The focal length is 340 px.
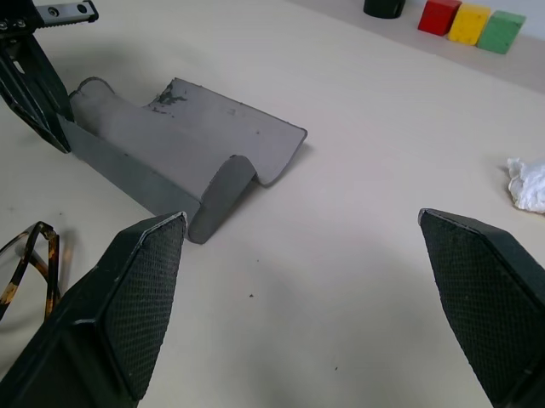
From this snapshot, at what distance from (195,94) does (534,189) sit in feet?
0.871

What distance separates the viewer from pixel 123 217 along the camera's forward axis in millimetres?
204

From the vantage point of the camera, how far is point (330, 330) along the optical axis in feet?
0.513

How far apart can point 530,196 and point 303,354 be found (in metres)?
0.190

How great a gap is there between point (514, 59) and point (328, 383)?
19.12 inches

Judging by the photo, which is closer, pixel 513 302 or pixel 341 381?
pixel 513 302

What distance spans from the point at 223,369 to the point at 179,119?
0.201m

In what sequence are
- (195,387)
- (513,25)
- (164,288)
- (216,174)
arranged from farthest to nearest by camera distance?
1. (513,25)
2. (216,174)
3. (195,387)
4. (164,288)

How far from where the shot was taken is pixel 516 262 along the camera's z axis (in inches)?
2.55

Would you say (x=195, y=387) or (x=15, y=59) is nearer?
(x=195, y=387)

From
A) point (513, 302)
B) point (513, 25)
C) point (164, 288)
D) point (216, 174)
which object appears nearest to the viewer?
point (513, 302)

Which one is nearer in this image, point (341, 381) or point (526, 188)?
point (341, 381)

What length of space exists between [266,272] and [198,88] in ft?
0.619

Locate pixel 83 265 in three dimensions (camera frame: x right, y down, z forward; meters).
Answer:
(-0.099, 0.035, 0.179)

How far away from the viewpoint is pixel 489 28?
0.435 metres

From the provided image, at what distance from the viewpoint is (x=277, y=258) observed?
18.7 centimetres

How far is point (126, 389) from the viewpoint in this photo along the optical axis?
2.54 inches

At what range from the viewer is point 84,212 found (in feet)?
0.671

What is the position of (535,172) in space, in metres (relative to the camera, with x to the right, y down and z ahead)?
(0.182, -0.020, 0.225)

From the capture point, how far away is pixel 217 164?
20.6cm

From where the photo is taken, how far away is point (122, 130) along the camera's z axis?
0.238 m

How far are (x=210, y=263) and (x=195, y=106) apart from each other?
0.512 ft

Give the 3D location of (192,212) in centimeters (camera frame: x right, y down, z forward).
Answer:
(-4.1, 0.5, 17.9)
